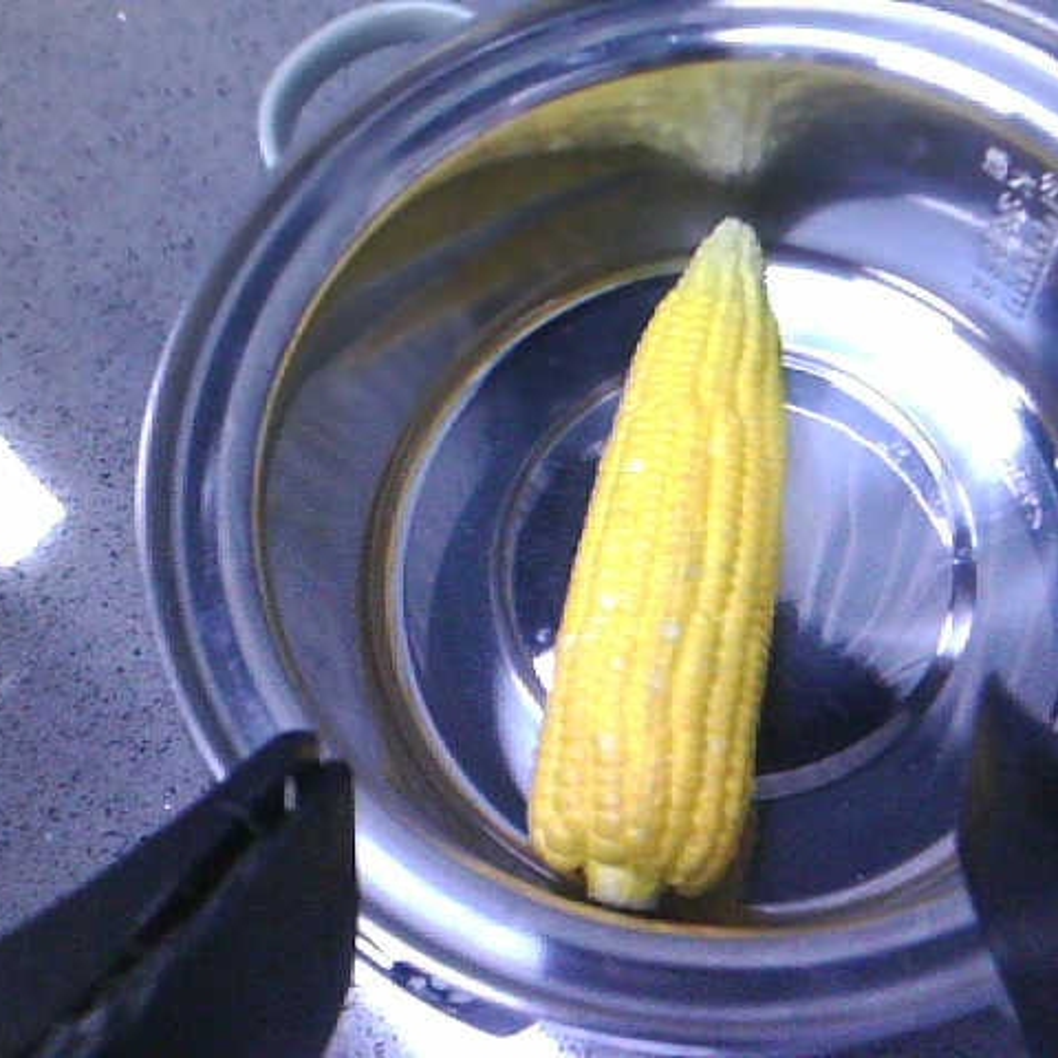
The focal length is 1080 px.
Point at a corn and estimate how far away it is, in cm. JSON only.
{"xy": [644, 772], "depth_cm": 22.5}
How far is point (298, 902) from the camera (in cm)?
10.1
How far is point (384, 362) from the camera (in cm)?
28.1
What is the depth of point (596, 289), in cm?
31.8
